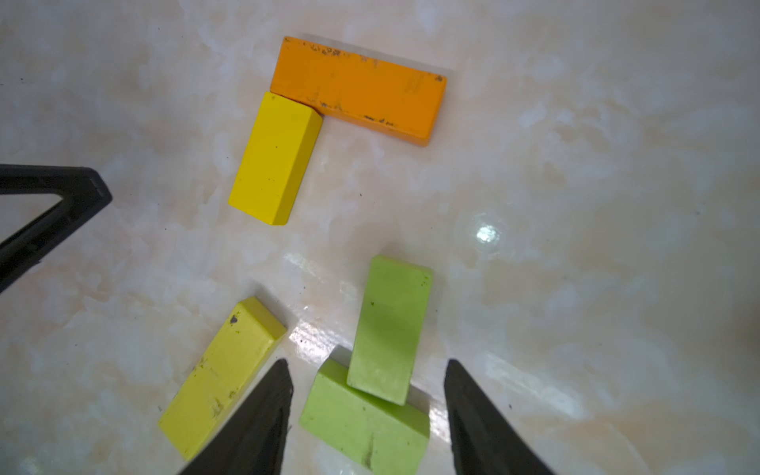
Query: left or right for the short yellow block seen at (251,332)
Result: left
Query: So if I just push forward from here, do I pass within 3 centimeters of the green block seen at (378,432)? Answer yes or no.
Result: No
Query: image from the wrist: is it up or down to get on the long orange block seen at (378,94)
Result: up
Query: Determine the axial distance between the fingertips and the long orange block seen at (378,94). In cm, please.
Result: 8.0
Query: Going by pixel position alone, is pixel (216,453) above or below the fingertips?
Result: Below
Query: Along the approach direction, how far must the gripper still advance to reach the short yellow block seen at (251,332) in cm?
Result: 4.1
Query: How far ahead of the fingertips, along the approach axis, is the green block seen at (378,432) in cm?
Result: 1.1
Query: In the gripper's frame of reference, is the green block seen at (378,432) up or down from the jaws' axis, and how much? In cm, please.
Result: down: 5.0
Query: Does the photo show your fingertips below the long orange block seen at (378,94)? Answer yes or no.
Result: Yes
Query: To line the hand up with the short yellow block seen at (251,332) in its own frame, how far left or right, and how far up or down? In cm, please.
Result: left: 6.5 / down: 2.1
